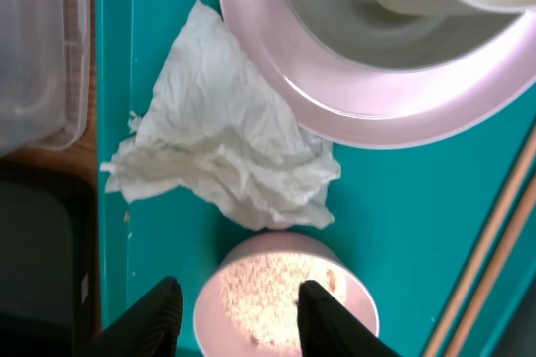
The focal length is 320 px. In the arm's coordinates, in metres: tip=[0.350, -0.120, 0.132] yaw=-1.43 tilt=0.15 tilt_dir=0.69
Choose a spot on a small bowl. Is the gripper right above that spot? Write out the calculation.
Small bowl: at (221, 341)
Where the gripper would land: (254, 176)
Offset right in the picture: about -0.020 m
Offset up in the picture: about -0.125 m
Picture right, in the arm's axes = (cos(yaw), sin(yaw)) = (cos(-1.43), sin(-1.43)) = (0.140, -0.990)
Picture up, in the arm's axes = (-sin(yaw), cos(yaw)) = (0.990, 0.140)
Move = offset right * picture right + offset up * picture up = -0.020 * (0.140, -0.990) + (-0.125) * (0.990, 0.140) = (-0.127, 0.002) m
Target = tip + move = (0.350, -0.120) + (-0.127, 0.002) = (0.223, -0.118) m
Distance to move = sqrt((-0.127)^2 + 0.002^2) = 0.127 m
Lined up (within 0.02 m)? 0.127 >= 0.02, so no
